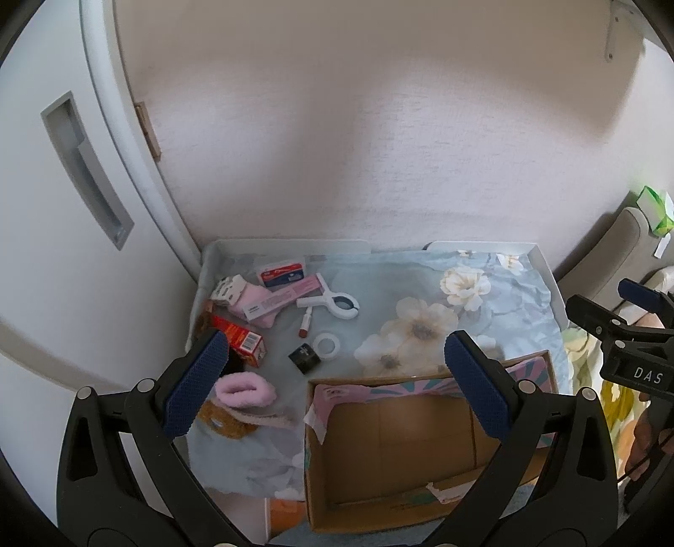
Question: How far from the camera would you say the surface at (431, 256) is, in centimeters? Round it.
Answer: 48 cm

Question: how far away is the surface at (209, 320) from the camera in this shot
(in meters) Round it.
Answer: 0.37 m

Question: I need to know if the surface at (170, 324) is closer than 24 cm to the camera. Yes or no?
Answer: no

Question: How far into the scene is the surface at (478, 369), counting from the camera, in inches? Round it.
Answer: 3 in

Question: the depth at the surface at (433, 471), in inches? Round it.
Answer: 10 in

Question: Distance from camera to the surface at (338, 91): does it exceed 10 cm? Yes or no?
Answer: yes

